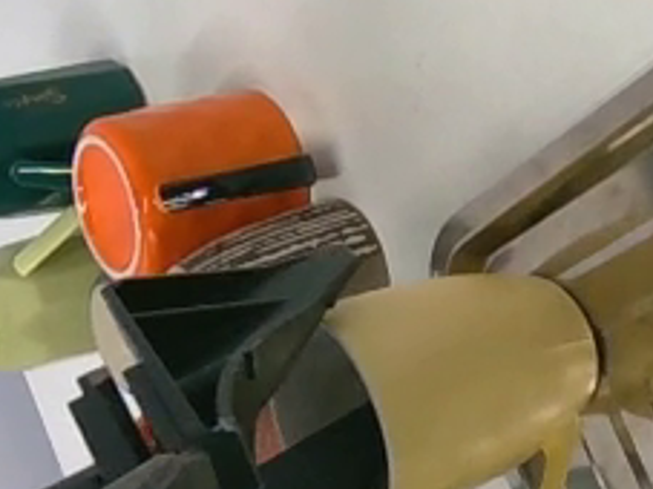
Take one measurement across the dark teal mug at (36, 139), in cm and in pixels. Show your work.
Physical size ≈ 7.3 cm
Edge pixels: (25, 77), (49, 207)
Size in the image = √((49 − 25)² + (207 − 77)²) = 132 px
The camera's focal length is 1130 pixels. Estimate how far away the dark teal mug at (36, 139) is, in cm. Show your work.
Distance from the camera = focal length × physical size ÷ size in the image = 1130 × 7.3 ÷ 132 = 62.5 cm
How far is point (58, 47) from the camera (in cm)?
73.0
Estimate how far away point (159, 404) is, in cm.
28.3
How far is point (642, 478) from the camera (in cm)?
42.1
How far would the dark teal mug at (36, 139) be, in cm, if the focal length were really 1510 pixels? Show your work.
Distance from the camera = focal length × physical size ÷ size in the image = 1510 × 7.3 ÷ 132 = 83.5 cm
